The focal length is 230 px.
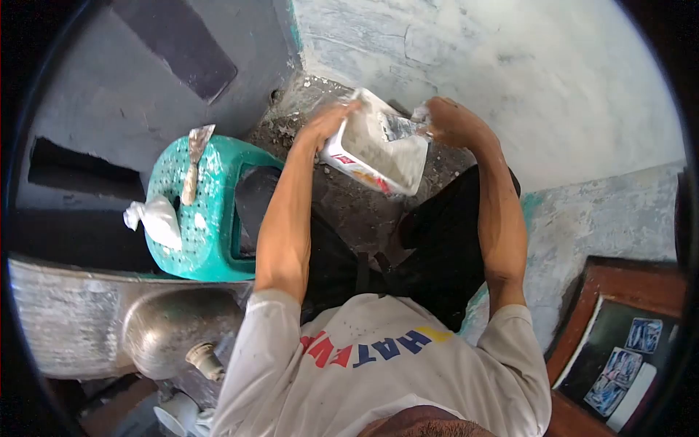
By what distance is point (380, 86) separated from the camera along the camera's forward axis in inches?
29.87

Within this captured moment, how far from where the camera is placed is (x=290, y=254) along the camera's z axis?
31.0cm

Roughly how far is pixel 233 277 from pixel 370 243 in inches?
20.58

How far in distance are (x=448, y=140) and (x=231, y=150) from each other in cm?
40.1

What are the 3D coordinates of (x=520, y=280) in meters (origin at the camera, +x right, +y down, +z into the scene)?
(0.272, 0.092, 0.277)

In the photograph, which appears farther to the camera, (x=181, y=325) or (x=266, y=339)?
(x=181, y=325)

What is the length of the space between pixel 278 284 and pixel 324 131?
274 mm

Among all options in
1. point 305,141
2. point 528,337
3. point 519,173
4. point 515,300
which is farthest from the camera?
point 519,173

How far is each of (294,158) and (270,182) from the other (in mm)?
60

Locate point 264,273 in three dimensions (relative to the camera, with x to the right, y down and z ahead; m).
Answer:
(-0.123, 0.070, 0.294)

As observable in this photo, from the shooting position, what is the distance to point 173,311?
38.4 centimetres

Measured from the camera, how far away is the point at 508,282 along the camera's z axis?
0.937 ft

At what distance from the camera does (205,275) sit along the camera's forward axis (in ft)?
1.223

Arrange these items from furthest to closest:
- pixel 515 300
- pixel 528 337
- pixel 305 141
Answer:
pixel 305 141 > pixel 515 300 > pixel 528 337

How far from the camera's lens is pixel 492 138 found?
25.8cm

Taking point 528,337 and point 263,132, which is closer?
point 528,337

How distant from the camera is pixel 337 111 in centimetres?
37.7

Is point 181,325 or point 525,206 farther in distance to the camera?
point 525,206

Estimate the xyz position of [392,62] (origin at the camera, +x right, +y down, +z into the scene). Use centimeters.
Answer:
(13.5, -52.3, 58.5)

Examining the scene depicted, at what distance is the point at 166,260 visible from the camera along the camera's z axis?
1.192ft

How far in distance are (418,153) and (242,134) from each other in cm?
68.7

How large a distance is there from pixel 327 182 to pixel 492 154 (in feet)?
2.130

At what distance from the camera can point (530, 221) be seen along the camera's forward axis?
68.1 centimetres
